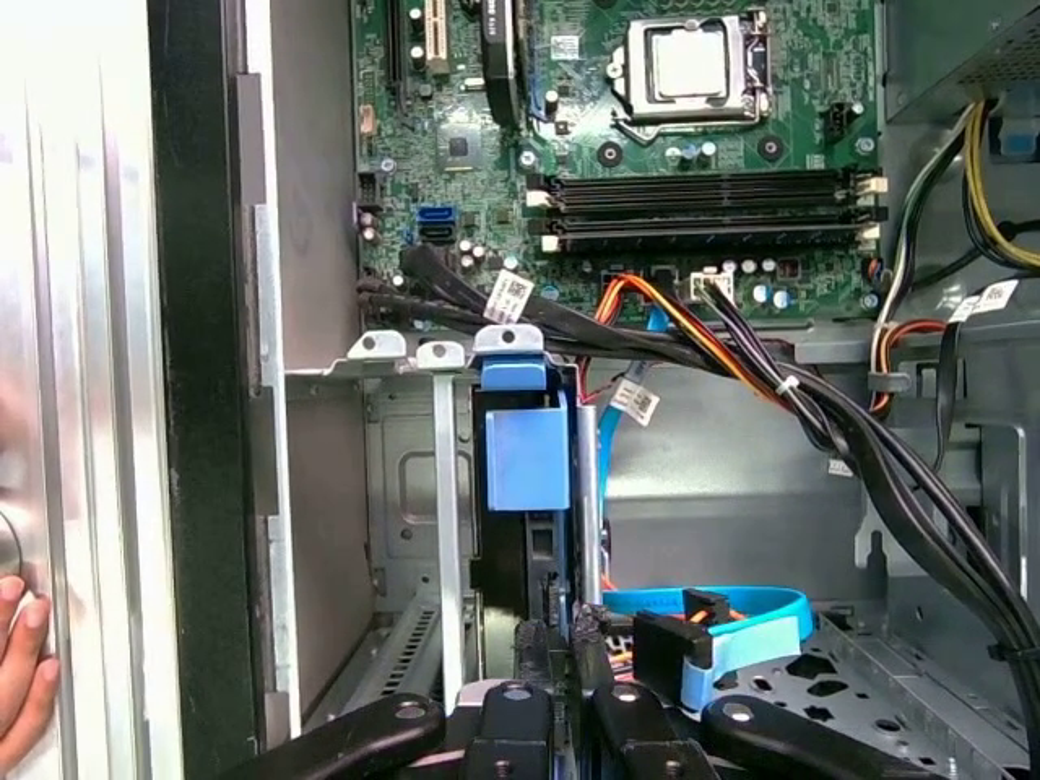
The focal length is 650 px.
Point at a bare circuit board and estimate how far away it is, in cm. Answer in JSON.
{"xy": [652, 98], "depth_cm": 29.6}
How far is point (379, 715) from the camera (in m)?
0.104
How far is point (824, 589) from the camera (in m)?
0.321
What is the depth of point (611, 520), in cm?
32.3
